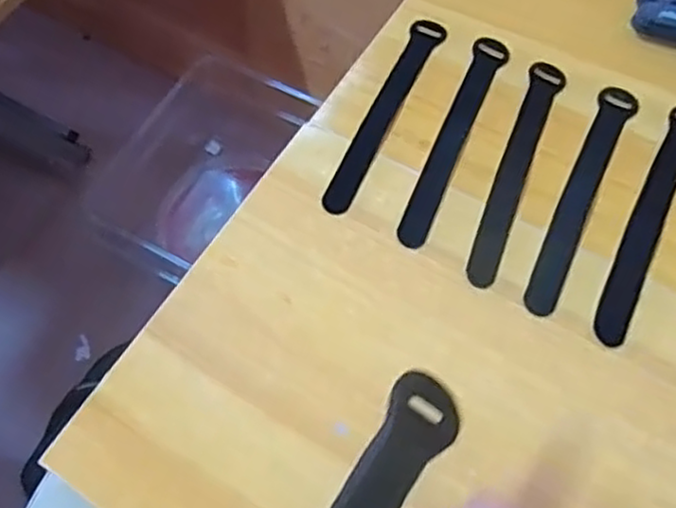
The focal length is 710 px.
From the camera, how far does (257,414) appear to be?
413mm

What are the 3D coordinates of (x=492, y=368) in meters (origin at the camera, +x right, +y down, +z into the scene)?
(0.088, 0.067, 0.451)

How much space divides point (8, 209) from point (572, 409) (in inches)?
34.83

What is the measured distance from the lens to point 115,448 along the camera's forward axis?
1.292ft

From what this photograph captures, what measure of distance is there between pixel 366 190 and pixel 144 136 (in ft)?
1.76

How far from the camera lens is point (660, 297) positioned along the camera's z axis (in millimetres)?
485

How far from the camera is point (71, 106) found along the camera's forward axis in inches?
41.96

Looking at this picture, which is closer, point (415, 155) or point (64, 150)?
point (415, 155)

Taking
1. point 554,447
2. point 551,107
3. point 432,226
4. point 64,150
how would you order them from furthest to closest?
point 64,150 → point 551,107 → point 432,226 → point 554,447

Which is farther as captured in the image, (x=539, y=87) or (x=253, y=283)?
(x=539, y=87)

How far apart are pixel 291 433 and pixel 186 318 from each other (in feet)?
0.30

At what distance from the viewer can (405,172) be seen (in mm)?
514

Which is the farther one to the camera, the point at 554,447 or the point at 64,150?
the point at 64,150

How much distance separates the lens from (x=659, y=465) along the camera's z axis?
43.1 centimetres

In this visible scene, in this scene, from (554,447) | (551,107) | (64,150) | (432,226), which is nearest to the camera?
(554,447)

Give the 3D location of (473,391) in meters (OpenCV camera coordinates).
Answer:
(0.076, 0.080, 0.441)

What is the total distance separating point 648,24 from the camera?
1.913 feet

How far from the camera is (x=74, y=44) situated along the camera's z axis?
1005 mm

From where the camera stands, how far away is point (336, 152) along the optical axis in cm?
51.7

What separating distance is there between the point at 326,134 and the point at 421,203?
8.5 cm

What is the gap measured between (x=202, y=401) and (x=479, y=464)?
15.8cm

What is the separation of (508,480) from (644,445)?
79 millimetres

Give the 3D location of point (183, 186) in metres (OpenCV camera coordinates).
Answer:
(-0.229, -0.100, 1.018)
